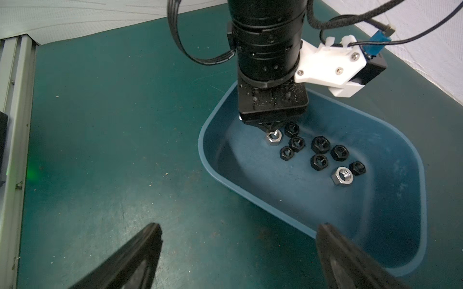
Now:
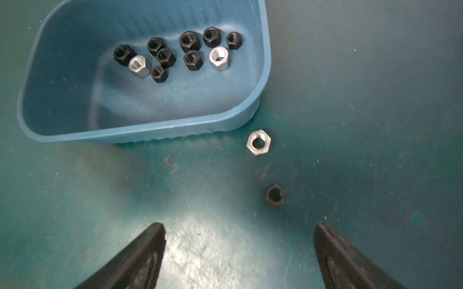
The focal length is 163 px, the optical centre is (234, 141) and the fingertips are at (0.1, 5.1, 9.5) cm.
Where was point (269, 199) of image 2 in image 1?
out of view
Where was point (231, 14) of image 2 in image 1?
[364, 148]
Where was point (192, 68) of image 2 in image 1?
[316, 167]
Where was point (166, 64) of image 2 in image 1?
[295, 150]
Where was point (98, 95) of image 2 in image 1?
[230, 135]
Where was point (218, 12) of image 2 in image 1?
[355, 141]
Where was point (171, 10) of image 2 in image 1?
[321, 118]
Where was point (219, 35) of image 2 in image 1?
[347, 156]
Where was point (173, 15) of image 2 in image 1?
[321, 122]
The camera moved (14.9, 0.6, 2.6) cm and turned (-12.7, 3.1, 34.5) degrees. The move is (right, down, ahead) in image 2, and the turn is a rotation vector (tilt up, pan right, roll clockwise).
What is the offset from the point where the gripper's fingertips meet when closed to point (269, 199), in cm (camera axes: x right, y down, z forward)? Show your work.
In image 1: out of view, so can't triangulate
Depth by eye ≈ 17.0 cm
Right of the camera ≈ 3.6 cm
Down from the camera ≈ 5.6 cm
Offset = (right, down, depth) - fingertips = (3.6, 5.6, 17.0) - (0.1, 5.1, 9.5) = (3.5, 0.5, 7.5) cm
Between the fingers? no
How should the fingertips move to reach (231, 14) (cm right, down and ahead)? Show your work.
In image 1: (364, 148)
Lens distortion: small
Corrected for the turn = (364, 148) rotated by (12.7, -3.1, -34.5) degrees = (329, 39)
Parallax in x = 329 - 231 = 98 px
Pixels from centre = 329 - 234 = 95 px
Depth = (focal length * move right - pixels from centre * move ahead) / parallax = (163 * 14.9 - 95 * 2.6) / 98 = (2428.7 - 247) / 98 = 2181.7 / 98 = 22.3 cm
Right of the camera ≈ -0.5 cm
Down from the camera ≈ -16.3 cm
Offset = (right, down, depth) - fingertips = (-0.5, -16.3, 22.3) - (0.1, 5.1, 9.5) = (-0.6, -21.4, 12.8) cm
Between the fingers? no
